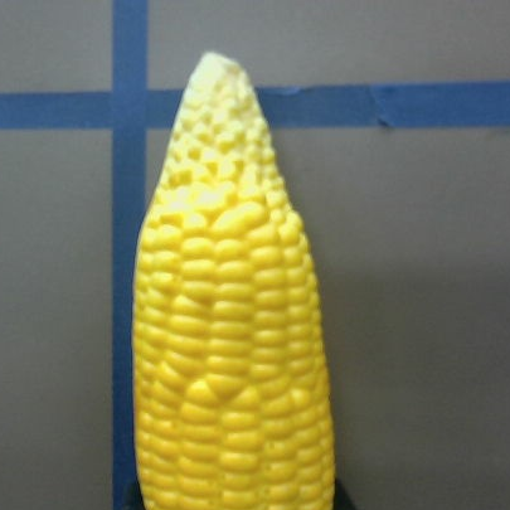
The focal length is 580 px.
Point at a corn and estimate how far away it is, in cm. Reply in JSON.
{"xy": [236, 456], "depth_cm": 11.3}
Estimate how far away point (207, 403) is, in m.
0.11
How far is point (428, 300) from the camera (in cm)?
15.2
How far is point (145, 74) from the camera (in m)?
0.17
